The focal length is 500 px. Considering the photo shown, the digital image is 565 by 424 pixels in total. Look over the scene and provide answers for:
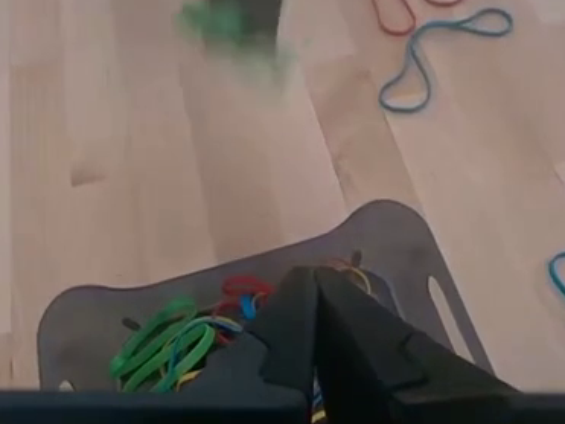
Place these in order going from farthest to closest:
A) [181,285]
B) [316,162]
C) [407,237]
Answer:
[316,162] → [181,285] → [407,237]

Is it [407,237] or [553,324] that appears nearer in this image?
[407,237]

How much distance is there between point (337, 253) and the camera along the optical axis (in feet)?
0.925

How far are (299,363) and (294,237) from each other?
259 millimetres

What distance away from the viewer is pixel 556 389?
0.286 metres

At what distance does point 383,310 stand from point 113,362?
0.237 m

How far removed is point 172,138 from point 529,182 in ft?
0.814

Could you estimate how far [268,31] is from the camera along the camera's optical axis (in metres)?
0.400

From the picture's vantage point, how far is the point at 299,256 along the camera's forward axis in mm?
278

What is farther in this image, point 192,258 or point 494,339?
point 192,258

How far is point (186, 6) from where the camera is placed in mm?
416

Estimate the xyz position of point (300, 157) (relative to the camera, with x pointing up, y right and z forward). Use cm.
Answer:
(3.8, 1.2, 34.9)

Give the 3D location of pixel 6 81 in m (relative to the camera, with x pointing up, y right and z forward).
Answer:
(0.108, -0.229, 0.393)

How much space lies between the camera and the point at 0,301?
1.035 feet

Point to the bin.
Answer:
[378,238]

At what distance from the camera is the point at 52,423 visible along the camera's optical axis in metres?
0.032

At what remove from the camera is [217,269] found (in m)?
0.279

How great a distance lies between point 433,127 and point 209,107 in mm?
164
